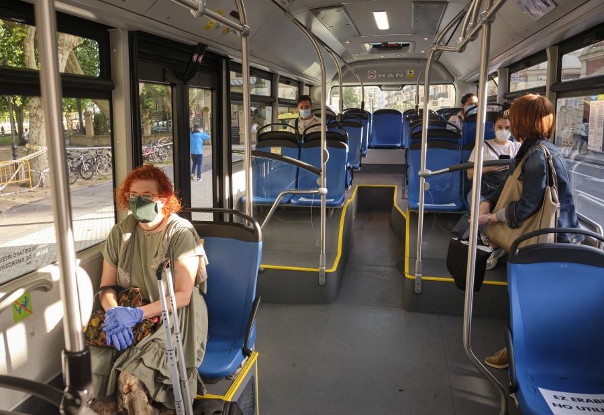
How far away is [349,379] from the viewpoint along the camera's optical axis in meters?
3.30

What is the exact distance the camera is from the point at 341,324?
416 cm

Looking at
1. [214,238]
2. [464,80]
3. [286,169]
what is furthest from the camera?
[464,80]

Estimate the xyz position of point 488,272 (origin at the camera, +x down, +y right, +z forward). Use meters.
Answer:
(0.55, 1.59, 4.26)

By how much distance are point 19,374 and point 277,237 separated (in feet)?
9.58

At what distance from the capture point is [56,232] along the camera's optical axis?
113 centimetres

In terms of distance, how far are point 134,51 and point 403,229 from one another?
392cm

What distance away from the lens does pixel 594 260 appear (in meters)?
2.45

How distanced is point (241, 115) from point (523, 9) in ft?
10.3

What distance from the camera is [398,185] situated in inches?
312

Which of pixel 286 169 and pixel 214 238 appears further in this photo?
pixel 286 169

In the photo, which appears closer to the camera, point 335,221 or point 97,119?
point 97,119

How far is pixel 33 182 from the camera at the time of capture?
2670mm

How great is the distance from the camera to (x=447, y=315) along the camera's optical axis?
4.27 m

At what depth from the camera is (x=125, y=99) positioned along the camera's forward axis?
3412mm

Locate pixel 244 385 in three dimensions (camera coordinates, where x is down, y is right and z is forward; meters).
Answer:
(0.91, -0.29, 2.56)

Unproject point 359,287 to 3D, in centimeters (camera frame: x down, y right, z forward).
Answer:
(80, 57, 498)

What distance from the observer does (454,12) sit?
633 centimetres

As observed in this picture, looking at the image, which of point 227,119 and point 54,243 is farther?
point 227,119

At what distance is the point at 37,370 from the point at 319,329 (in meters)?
2.11

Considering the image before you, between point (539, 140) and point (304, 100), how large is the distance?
153 inches

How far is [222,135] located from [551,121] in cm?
338

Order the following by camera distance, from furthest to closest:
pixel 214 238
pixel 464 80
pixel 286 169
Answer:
pixel 464 80 > pixel 286 169 > pixel 214 238
